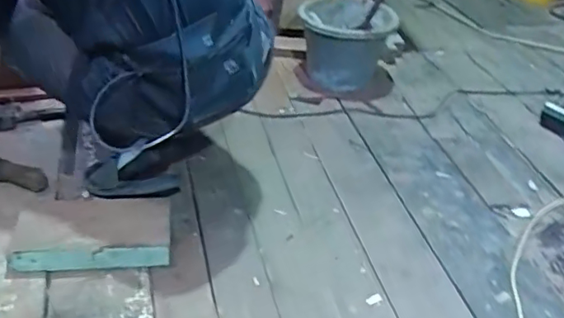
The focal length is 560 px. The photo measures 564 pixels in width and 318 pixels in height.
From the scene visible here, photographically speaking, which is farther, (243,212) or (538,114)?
(538,114)

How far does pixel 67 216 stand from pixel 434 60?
1.34 meters

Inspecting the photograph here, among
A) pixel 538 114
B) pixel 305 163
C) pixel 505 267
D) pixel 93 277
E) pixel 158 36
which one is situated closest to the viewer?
pixel 158 36

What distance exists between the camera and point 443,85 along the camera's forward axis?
1.76 metres

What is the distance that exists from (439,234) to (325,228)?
23.2 centimetres

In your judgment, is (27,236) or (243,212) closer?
(27,236)

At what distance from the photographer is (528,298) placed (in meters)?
1.05

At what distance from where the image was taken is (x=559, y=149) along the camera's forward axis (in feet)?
4.80

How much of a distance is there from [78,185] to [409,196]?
2.403ft

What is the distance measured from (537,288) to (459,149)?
1.550ft

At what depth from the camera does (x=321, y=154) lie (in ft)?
4.46

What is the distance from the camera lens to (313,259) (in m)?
1.08

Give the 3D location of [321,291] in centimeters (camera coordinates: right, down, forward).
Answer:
(7.1, 23.9, 100.8)

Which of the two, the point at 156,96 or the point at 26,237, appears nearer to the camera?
the point at 156,96

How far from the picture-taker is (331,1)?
1.72 meters

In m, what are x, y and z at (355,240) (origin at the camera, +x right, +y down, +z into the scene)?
(0.148, 0.165, 1.128)

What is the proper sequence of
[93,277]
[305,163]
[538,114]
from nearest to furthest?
[93,277]
[305,163]
[538,114]

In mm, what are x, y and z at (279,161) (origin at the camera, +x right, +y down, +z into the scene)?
(-6, 6, 1360)

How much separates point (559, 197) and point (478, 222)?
23.0cm

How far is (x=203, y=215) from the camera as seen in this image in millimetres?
1153

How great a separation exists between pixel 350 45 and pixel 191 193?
2.203 feet

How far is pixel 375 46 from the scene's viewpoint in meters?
1.60

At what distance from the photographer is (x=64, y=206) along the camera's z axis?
42.30 inches
